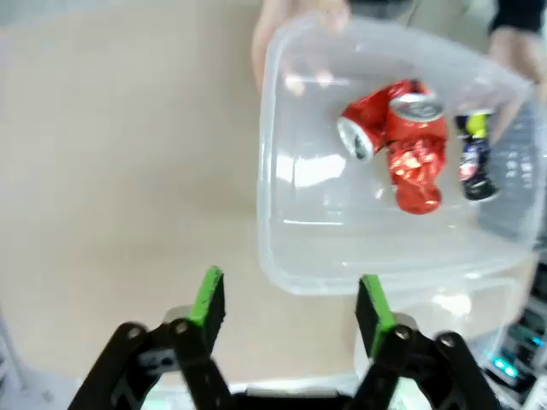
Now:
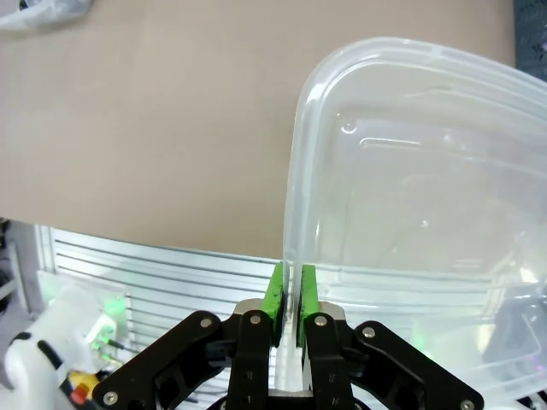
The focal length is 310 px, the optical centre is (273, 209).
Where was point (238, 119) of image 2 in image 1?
[277, 302]
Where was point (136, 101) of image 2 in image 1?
[192, 296]
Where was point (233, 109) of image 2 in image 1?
[273, 296]
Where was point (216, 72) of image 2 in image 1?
[258, 271]
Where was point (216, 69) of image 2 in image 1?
[258, 270]
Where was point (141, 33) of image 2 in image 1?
[186, 240]
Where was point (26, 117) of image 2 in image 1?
[74, 301]
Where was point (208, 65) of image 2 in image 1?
[250, 267]
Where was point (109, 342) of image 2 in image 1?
out of view
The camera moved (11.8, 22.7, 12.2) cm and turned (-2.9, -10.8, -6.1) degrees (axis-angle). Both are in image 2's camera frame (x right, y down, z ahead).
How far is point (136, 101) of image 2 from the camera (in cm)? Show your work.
Same point in image 1: (192, 296)
Lens distortion: too large to triangulate
Depth by eye ≈ 33.3 cm
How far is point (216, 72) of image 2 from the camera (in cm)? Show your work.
Same point in image 1: (258, 271)
Lens distortion: too large to triangulate
Depth by eye ≈ 32.5 cm
